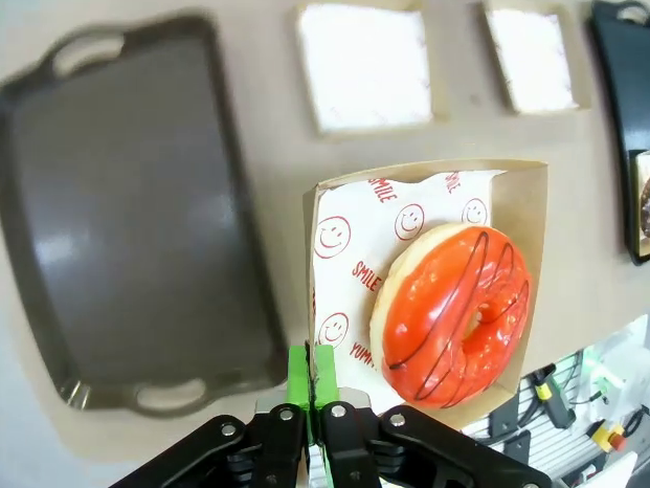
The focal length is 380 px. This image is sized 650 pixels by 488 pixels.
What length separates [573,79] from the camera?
0.382 m

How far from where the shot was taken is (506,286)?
0.169 m

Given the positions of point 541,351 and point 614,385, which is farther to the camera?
point 614,385

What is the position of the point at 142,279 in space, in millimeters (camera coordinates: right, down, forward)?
(-184, 35, 352)

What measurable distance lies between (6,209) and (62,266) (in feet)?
0.311

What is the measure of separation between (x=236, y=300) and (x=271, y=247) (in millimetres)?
64

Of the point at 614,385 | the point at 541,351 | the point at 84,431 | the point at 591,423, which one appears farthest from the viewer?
the point at 591,423

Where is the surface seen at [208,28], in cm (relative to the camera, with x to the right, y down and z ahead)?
(-11.2, -20.9, 31.5)

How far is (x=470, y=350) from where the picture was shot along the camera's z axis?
0.574 ft

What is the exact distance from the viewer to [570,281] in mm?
428

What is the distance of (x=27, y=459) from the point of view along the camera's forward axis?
14.75 inches

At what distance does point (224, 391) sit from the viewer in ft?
1.192

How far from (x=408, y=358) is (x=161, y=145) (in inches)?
11.81

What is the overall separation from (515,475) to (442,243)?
10.3cm

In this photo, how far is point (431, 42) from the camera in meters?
0.355

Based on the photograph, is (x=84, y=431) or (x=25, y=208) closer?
(x=25, y=208)

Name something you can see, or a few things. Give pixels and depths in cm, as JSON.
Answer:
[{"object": "glossy red donut", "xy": [455, 313], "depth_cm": 15.7}, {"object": "paper-lined cardboard box", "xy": [521, 203], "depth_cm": 17.2}]

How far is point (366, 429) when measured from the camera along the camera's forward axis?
9.6cm
